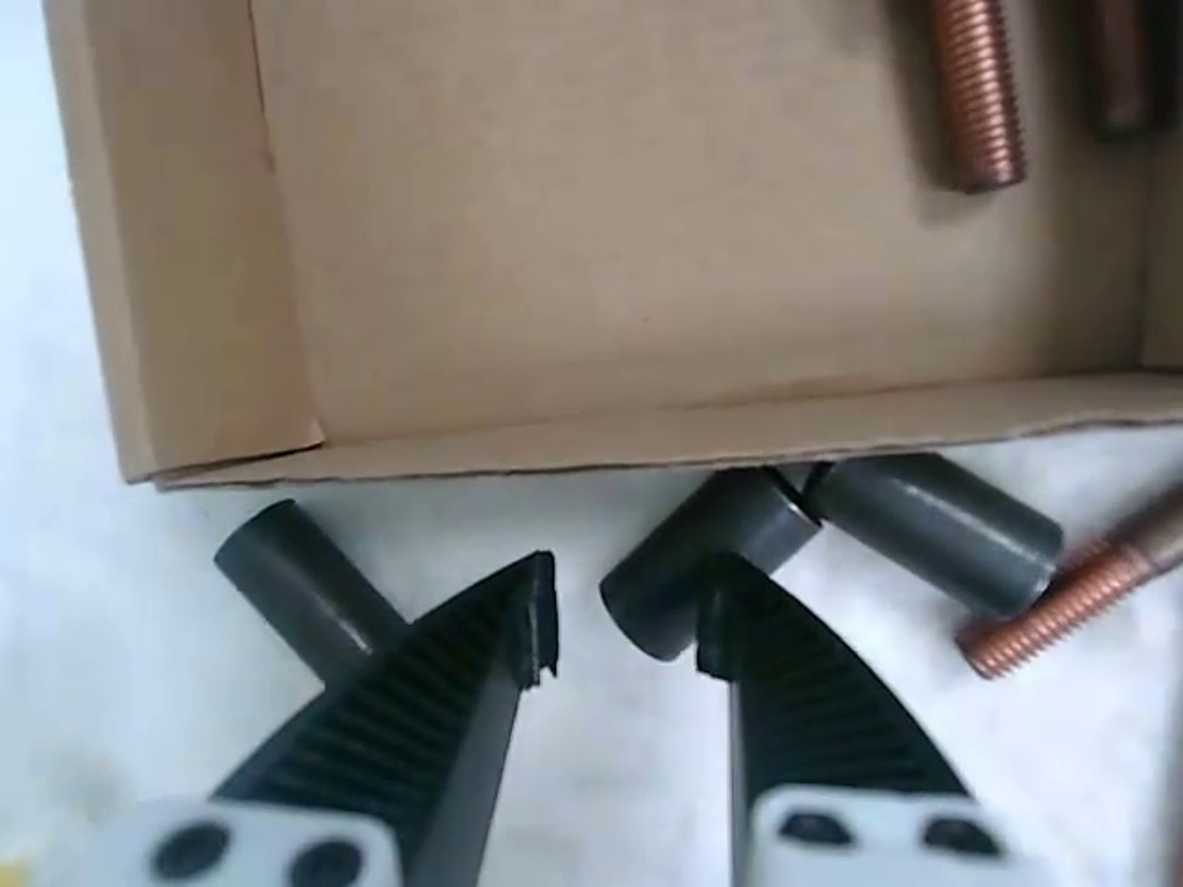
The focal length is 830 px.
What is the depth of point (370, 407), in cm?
15.4
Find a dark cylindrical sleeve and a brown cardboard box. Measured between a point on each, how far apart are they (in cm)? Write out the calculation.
Dark cylindrical sleeve: pixel (712, 544), depth ≈ 13.5 cm
Brown cardboard box: pixel (555, 435), depth ≈ 13.2 cm
Offset across the image ≈ 3.1 cm
Depth offset = 13.5 - 13.2 = 0.3 cm
Straight-line distance = sqrt(offset across the image^2 + depth offset^2) = sqrt(3.1^2 + 0.3^2) = 3.1 cm
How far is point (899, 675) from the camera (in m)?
0.142
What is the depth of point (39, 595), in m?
0.180
